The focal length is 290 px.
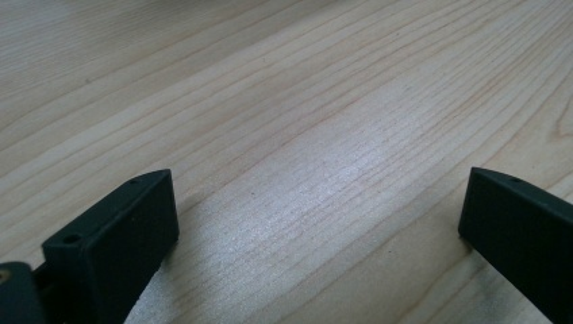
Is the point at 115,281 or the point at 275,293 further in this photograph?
the point at 275,293

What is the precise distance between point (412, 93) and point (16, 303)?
16.5cm

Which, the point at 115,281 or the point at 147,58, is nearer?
the point at 115,281

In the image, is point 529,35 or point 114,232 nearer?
point 114,232

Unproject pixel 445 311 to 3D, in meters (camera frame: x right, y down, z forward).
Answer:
(0.058, 0.055, 0.107)

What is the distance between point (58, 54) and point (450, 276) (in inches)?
9.18

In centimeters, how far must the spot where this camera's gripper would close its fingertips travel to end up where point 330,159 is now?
2.7

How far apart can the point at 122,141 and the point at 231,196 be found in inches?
2.50

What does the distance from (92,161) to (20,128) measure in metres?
0.046

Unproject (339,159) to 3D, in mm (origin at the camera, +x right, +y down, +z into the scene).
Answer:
(25, -1, 137)

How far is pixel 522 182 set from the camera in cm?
7.9

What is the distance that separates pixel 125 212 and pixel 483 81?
7.07 inches

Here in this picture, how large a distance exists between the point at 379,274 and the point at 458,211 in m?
0.046

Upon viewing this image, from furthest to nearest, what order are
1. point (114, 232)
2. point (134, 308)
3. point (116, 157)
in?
1. point (116, 157)
2. point (134, 308)
3. point (114, 232)

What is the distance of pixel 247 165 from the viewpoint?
5.37 inches

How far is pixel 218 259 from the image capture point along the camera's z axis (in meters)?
0.117

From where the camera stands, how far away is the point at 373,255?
11.7 centimetres

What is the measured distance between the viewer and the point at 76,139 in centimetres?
14.4

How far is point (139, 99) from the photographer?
0.509 ft

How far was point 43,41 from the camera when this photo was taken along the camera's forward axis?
0.177m

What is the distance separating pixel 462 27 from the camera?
179 mm

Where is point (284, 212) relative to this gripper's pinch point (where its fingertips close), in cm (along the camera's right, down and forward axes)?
(-1.1, 1.4, 1.2)

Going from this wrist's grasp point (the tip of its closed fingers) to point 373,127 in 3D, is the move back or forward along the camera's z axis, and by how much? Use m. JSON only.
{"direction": "forward", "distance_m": 0.032}

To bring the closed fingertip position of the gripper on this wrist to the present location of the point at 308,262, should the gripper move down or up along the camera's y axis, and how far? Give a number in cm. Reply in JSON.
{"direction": "down", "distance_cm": 3.2}

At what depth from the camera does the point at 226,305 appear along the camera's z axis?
109 mm

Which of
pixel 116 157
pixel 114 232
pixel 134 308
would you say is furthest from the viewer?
pixel 116 157

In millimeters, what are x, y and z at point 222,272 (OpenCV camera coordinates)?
(-25, 43, 115)
